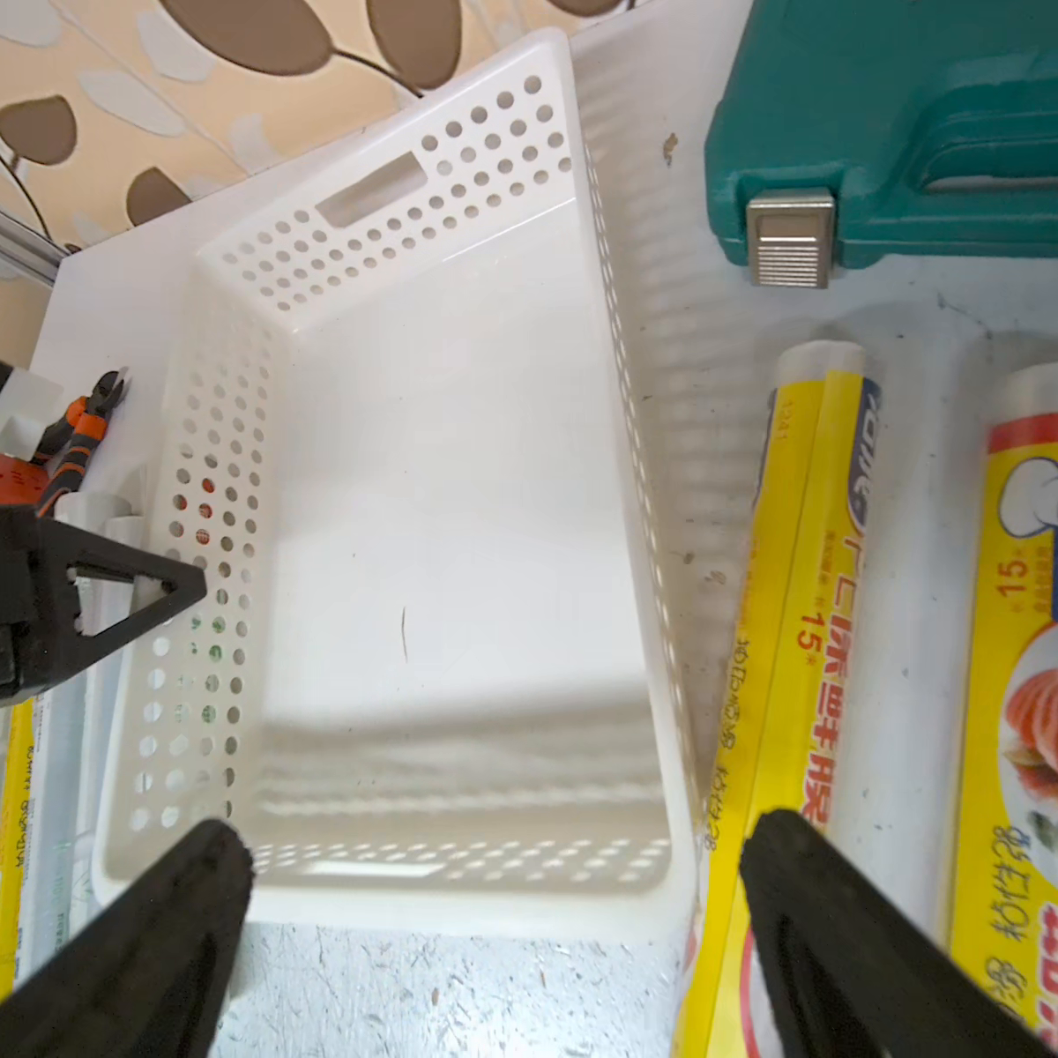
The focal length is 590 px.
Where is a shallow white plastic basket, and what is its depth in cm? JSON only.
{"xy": [409, 696], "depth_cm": 30.2}
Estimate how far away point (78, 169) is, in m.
0.566
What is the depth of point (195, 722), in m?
0.322
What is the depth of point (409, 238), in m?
0.369
